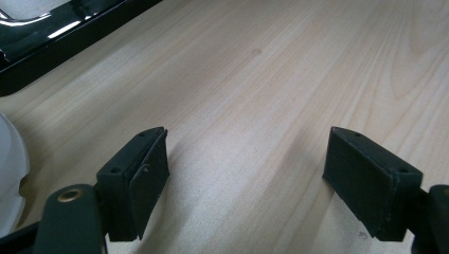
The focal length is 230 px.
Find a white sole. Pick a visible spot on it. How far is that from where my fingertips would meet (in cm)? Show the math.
Where the fingertips would meet: pixel (244, 142), depth ≈ 11.4 cm
White sole: pixel (9, 159), depth ≈ 8.6 cm
Ahead = object depth - fingertip depth = 8.6 - 11.4 = -2.8 cm
Right of the fingertips ≈ -9.1 cm
Down from the fingertips ≈ 0.5 cm
Total distance = √(ahead² + right² + down²) = √((-2.8)² + (-9.1)² + 0.5²) = 9.5 cm
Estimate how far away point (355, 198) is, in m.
0.07
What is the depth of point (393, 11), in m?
0.17
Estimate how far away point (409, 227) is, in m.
0.06
